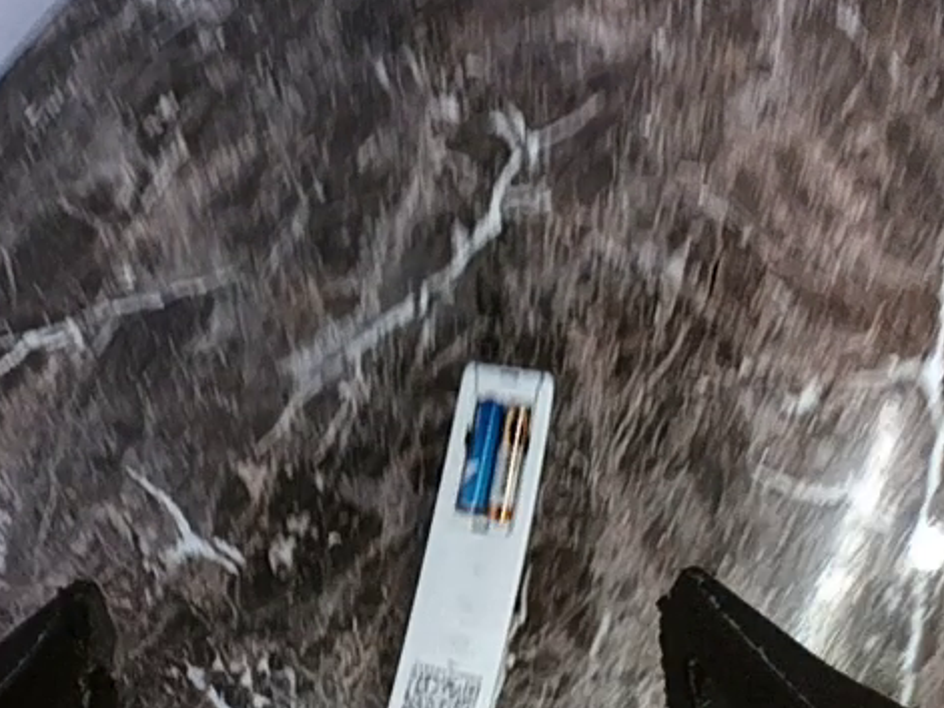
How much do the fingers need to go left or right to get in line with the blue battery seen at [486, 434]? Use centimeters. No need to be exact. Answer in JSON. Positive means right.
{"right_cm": 4}
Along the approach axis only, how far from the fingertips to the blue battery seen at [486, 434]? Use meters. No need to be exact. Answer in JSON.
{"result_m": 0.14}
